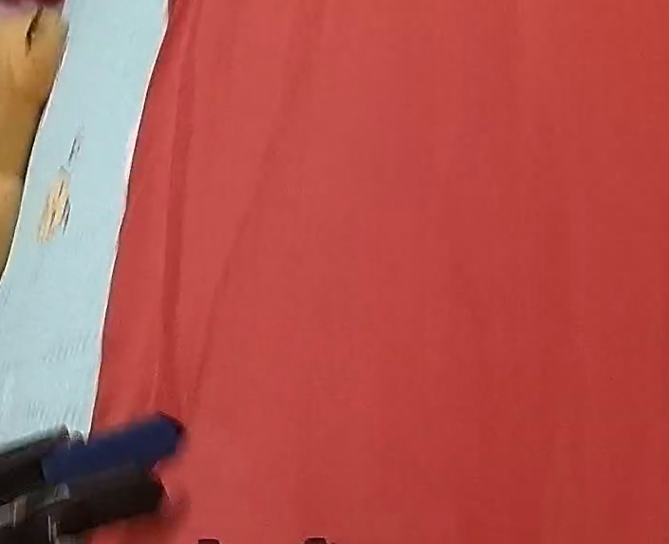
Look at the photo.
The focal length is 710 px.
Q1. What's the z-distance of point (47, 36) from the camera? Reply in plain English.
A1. The camera sees point (47, 36) at a depth of 885 millimeters.

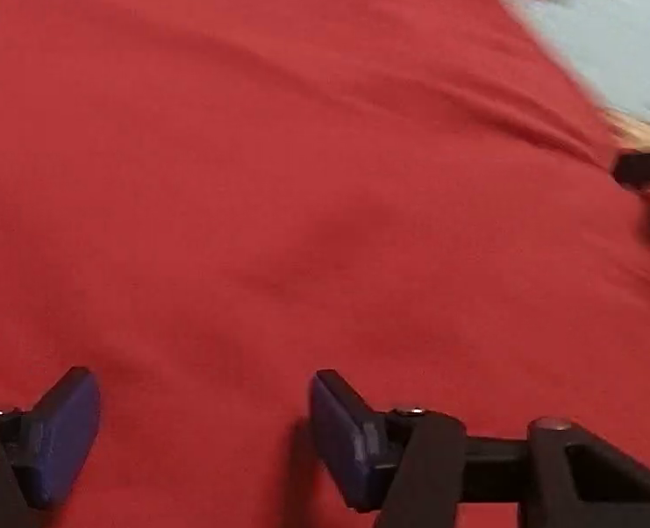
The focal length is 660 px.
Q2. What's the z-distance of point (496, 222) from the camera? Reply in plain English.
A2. The camera sees point (496, 222) at a depth of 253 millimeters.

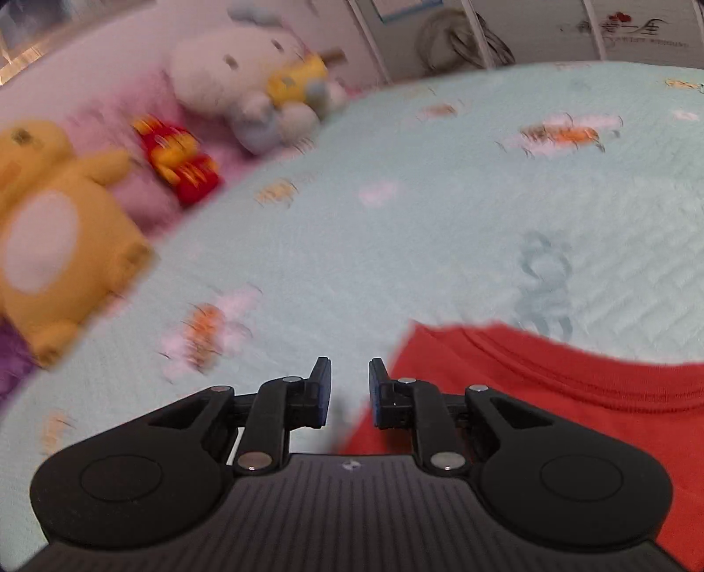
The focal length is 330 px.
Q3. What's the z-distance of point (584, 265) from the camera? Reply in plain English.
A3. The camera sees point (584, 265) at a depth of 184 millimeters.

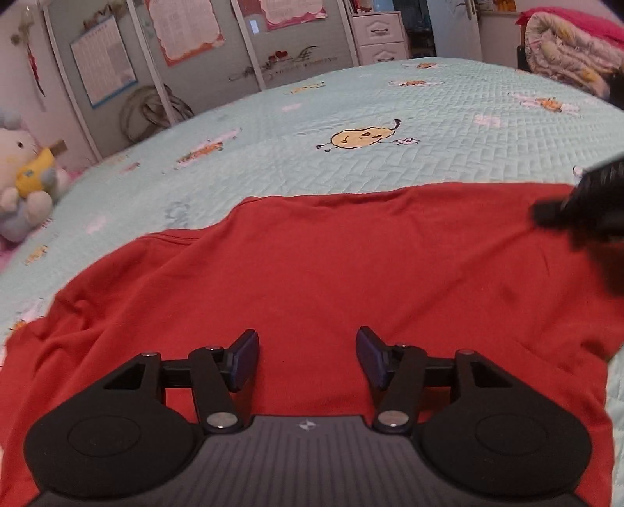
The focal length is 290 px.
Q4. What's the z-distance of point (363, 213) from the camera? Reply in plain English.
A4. The camera sees point (363, 213) at a depth of 231 millimeters.

